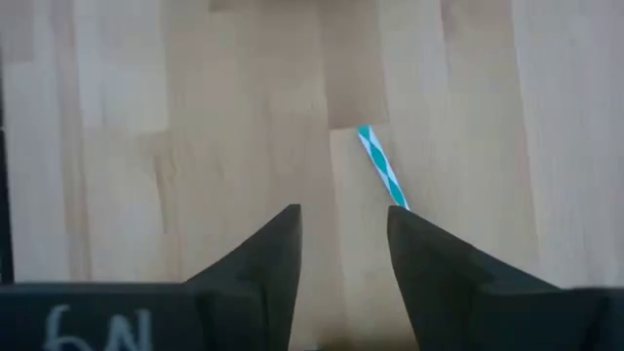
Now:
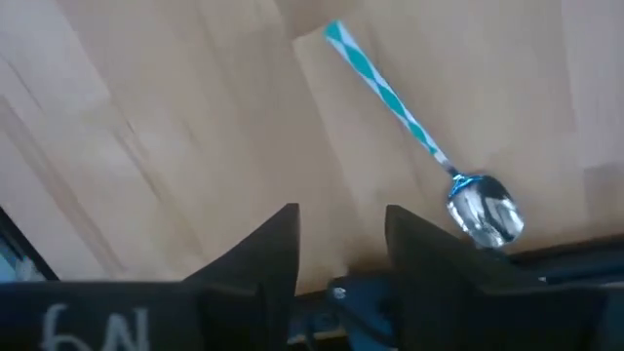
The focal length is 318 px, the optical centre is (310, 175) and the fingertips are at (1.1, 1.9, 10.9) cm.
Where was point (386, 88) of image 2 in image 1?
[394, 182]
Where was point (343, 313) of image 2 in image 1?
out of view
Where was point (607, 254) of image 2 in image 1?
out of view
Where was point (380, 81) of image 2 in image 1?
[391, 176]
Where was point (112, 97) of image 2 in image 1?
[168, 130]
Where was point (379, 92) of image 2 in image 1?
[388, 184]
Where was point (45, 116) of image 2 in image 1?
[103, 130]
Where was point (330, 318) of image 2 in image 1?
out of view
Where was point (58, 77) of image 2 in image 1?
[132, 105]
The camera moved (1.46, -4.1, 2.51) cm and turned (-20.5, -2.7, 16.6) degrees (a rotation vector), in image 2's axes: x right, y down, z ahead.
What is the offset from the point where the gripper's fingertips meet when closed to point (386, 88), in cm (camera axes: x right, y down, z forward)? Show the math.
Same point in image 1: (394, 182)
Lens distortion: small
With the camera's turn undone = (394, 182) rotated by (20.5, 2.7, -16.6) degrees = (398, 35)
Shift in y = 35 - 88 = -53 px
Pixels from centre = 35 - 175 = -140 px
Depth = (focal length · move down - pixels from centre · move ahead) / shift = (318 · (-4.1) - (-140) · 2.51) / (-53) = (-1303.8 - (-351.4)) / (-53) = -952.4 / (-53) = 18.0 cm
Right of the camera = (x - centre x) · depth / focal length = (386 - 310) · 18.0 / 318 = 4.3 cm
Down from the camera = (y - centre y) · depth / focal length = (88 - 175) · 18.0 / 318 = -4.9 cm
From the fingertips = (right, down, depth) - fingertips = (4.3, -4.9, 18.0) - (1.1, 1.9, 10.9) = (3.2, -6.8, 7.1) cm
Between the fingers? no
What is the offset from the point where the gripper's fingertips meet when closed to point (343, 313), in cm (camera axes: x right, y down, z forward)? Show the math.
Same point in image 1: out of view, so can't triangulate
Depth by eye ≈ 23.5 cm
Right of the camera = (x - centre x) · depth / focal length = (343 - 310) · 23.5 / 318 = 2.4 cm
Down from the camera = (y - centre y) · depth / focal length = (313 - 175) · 23.5 / 318 = 10.2 cm
From the fingertips = (right, down, depth) - fingertips = (2.4, 10.2, 23.5) - (1.1, 1.9, 10.9) = (1.3, 8.3, 12.6) cm
Between the fingers? no
